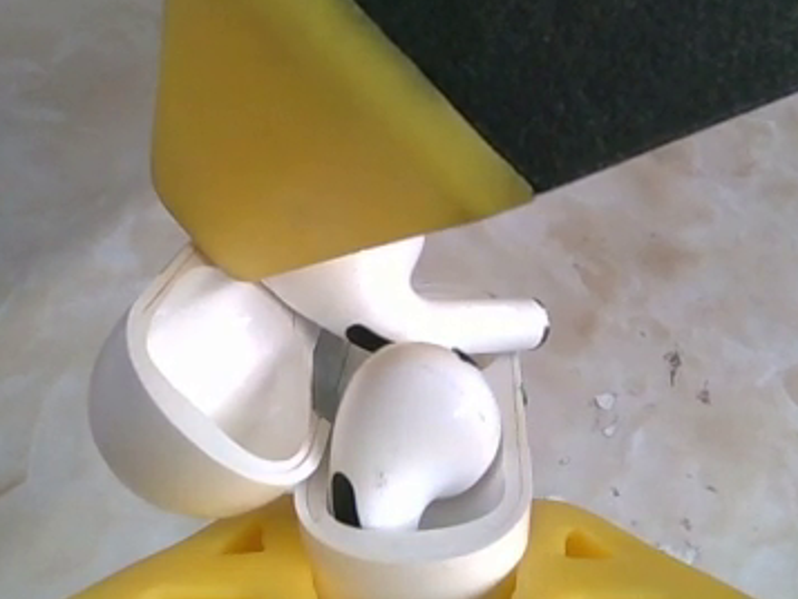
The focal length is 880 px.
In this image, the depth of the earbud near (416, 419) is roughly 76 mm.
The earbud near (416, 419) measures 15 mm across.
